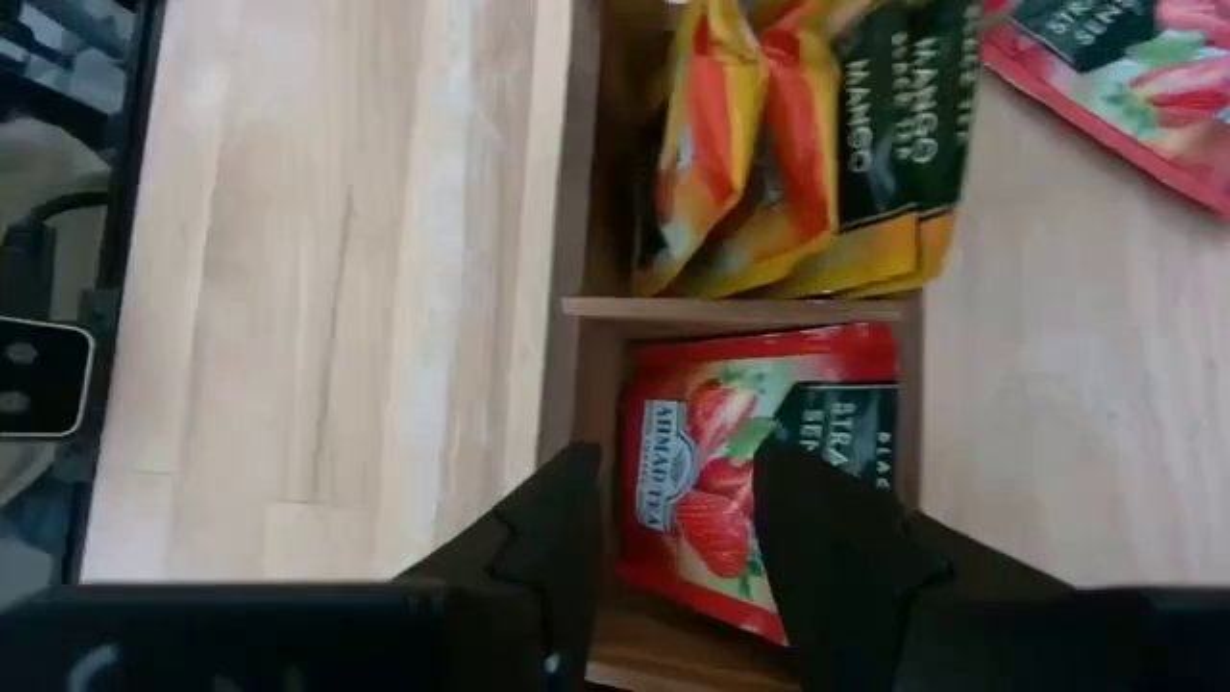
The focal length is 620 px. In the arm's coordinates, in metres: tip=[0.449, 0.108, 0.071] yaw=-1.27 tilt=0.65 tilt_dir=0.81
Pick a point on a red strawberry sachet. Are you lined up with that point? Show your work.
Red strawberry sachet: at (796, 387)
Spot straight below the gripper: (714, 456)
Gap right in the picture ≈ 0.019 m
Gap up in the picture ≈ 0.013 m
Picture right, in the arm's axes = (cos(yaw), sin(yaw)) = (cos(-1.27), sin(-1.27)) = (0.296, -0.955)
Picture up, in the arm's axes = (-sin(yaw), cos(yaw)) = (0.955, 0.296)
Move = gap right · picture right + gap up · picture up = 0.019 · (0.296, -0.955) + 0.013 · (0.955, 0.296) = (0.018, -0.014) m
Target = tip + move = (0.449, 0.108) + (0.018, -0.014) = (0.467, 0.094) m
Distance to move = √(0.018² + (-0.014)²) = 0.023 m
Lined up (within 0.02 m)? 0.023 ≥ 0.02, so no
